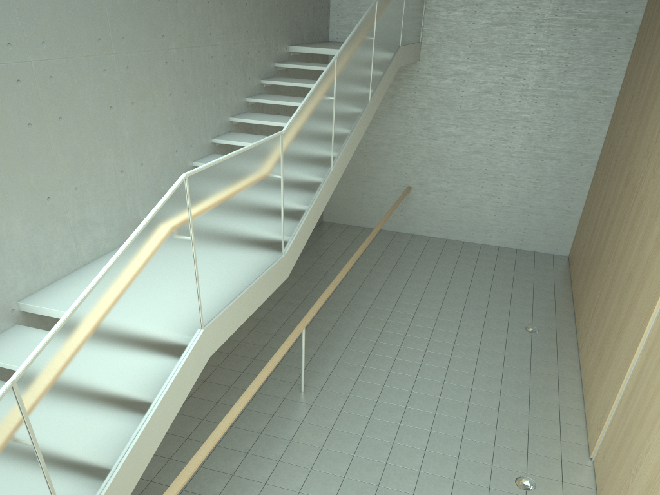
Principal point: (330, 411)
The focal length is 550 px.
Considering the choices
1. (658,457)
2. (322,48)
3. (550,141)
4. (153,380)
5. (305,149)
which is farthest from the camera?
(550,141)

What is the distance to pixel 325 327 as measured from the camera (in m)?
7.37

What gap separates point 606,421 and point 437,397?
1737 mm

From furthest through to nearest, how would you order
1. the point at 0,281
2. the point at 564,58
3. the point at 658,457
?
the point at 564,58, the point at 0,281, the point at 658,457

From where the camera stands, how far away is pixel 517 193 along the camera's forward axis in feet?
31.6

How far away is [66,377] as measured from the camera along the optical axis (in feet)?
8.53

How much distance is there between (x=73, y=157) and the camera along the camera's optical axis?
438cm

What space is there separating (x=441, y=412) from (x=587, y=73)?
20.9 feet

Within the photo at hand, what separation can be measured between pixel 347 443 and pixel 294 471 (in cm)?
67

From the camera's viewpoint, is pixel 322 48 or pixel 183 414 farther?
pixel 322 48

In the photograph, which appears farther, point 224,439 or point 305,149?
point 224,439

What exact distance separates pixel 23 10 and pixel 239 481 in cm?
377

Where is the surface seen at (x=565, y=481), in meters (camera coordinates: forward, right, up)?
(5.12, 2.20, -0.65)

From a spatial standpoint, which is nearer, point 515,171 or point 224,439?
point 224,439

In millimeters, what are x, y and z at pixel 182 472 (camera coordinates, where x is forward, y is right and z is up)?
(3772, -1019, -423)

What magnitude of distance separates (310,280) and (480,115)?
160 inches

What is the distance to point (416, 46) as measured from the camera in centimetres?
846

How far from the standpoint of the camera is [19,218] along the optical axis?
401 cm

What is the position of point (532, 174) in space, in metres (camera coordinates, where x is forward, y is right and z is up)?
(9.39, 3.47, 4.05)

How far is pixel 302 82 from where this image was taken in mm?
7081

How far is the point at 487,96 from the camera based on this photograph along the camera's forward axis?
8949mm

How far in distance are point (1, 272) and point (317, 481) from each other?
297cm

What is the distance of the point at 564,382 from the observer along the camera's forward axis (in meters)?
6.51
